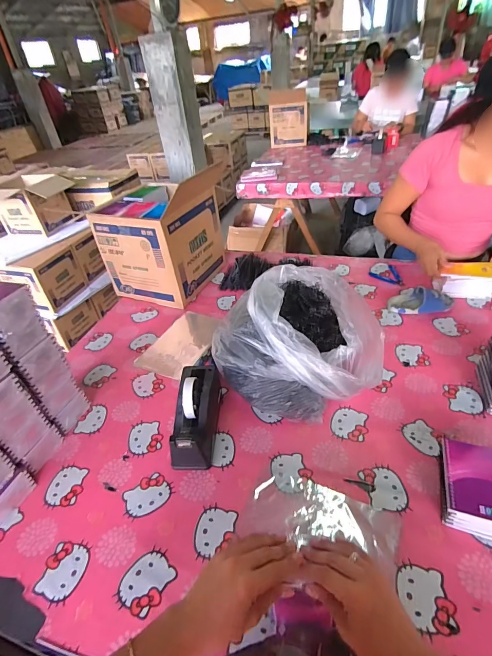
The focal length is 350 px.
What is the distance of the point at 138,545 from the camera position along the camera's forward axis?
0.601 meters

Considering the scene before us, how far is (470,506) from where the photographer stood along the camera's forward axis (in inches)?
21.63

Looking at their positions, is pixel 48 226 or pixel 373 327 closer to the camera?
pixel 373 327

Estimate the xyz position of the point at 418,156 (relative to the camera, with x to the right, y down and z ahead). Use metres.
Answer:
(0.526, -0.525, 1.067)

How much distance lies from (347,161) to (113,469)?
242.4 centimetres

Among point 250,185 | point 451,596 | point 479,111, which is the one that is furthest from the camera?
point 250,185

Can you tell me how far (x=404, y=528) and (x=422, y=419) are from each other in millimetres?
239

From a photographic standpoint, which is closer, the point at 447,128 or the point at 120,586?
the point at 120,586

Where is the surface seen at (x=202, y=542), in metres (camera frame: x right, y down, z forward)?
(-0.075, 0.365, 0.595)

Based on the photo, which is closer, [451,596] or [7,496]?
[451,596]

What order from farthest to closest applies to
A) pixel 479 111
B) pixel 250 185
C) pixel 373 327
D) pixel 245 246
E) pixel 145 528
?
1. pixel 245 246
2. pixel 250 185
3. pixel 479 111
4. pixel 373 327
5. pixel 145 528

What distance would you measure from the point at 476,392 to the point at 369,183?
1639 mm

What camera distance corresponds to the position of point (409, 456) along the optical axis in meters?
0.679

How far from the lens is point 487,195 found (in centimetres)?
106.8

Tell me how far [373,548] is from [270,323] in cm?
42.7

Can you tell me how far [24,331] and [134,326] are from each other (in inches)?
18.25

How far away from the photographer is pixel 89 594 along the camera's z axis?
0.553 metres

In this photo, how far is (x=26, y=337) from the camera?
26.69 inches

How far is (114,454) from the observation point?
746 millimetres

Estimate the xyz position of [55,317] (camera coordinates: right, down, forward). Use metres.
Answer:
(-1.199, -0.063, 2.195)

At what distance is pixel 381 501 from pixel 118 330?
0.873 metres

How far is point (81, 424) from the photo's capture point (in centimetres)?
82.6

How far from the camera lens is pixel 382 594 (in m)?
0.370
